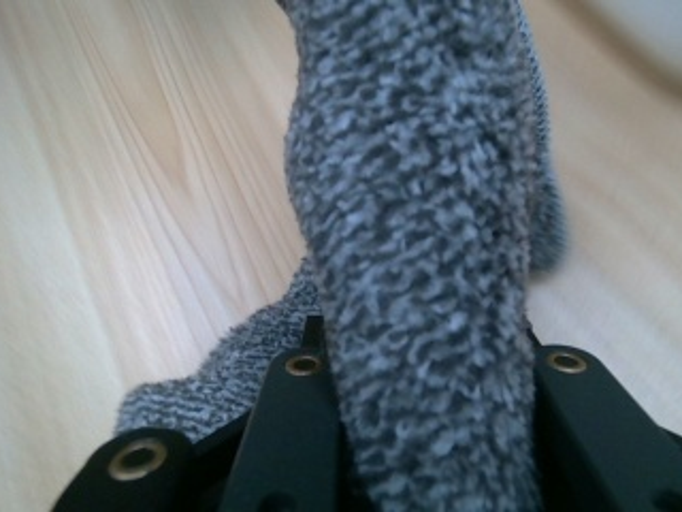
Point (5, 30) from point (614, 48), distance (cm)? Number only. 23.6
Quick check: how far is point (122, 265) from point (322, 487) (cm)? Number only. 11.4
In this picture, how far from the camera is point (663, 52) (cm)? Number only. 15.6
Does point (322, 487) fall at a range of less than 2 cm from the camera? (Y/N) N.
How far does the camera sit from point (5, 30) (cm)? Number only. 19.3
How far from the camera would you say point (205, 126) is (cm)? Number only. 16.4
Tell me the distance from the viewpoint to point (614, 48). (in cm) Number only. 16.1
Find the depth of point (173, 199). (in cm) Number only. 15.2
